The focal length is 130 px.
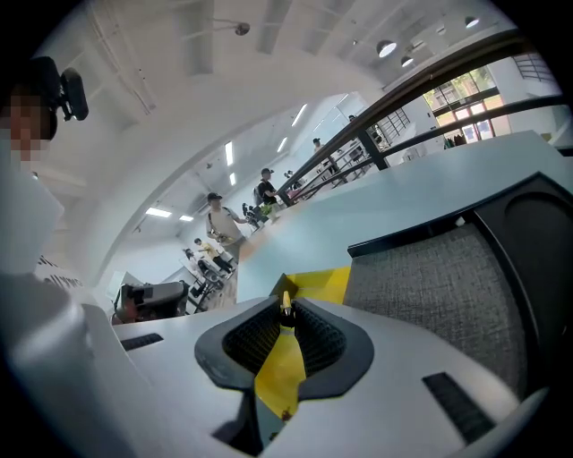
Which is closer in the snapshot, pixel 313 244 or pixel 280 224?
pixel 313 244

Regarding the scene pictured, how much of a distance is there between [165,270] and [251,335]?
5.133 metres

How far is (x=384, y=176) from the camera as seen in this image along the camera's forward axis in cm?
44.7

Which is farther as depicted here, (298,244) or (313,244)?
(298,244)

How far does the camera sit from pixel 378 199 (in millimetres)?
361

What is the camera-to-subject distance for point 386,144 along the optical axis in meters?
3.047

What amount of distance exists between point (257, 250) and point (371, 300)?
87.0 centimetres

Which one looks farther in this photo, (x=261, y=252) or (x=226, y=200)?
(x=226, y=200)

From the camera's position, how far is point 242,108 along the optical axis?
66.12 inches

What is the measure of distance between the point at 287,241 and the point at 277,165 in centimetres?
600.0

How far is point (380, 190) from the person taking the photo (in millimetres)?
390

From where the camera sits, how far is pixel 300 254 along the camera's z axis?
0.433 metres

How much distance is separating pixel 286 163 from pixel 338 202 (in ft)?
19.768

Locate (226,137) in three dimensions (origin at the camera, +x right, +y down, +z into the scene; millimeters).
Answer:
(-872, -1386, 1683)

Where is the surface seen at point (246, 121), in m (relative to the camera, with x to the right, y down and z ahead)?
(-0.603, -1.692, 1.713)

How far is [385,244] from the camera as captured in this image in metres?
0.131

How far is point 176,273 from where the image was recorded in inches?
145.33

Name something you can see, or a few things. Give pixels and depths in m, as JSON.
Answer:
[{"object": "yellow tray", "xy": [324, 283], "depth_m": 0.225}, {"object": "stick", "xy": [286, 315], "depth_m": 0.096}]
